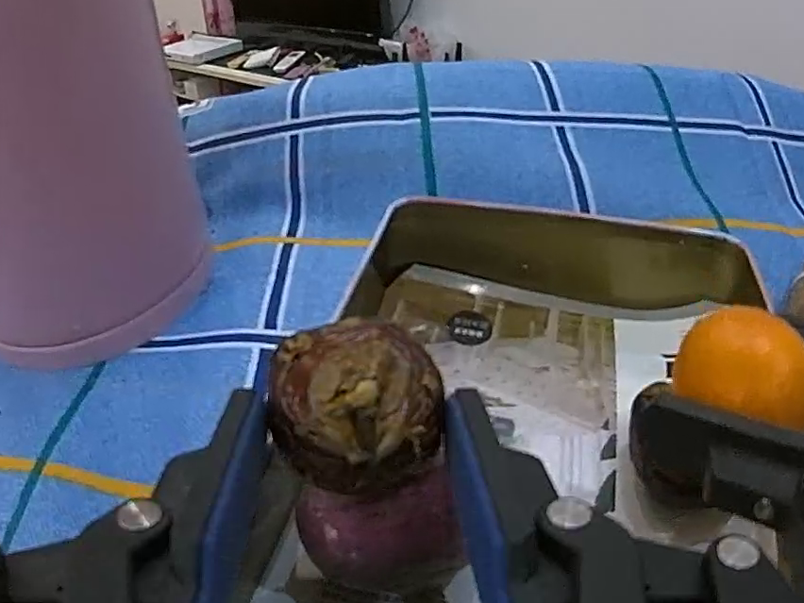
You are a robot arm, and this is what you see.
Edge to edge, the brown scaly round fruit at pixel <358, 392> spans 1.4 in.
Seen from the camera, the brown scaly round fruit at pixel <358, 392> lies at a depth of 4.4 in.
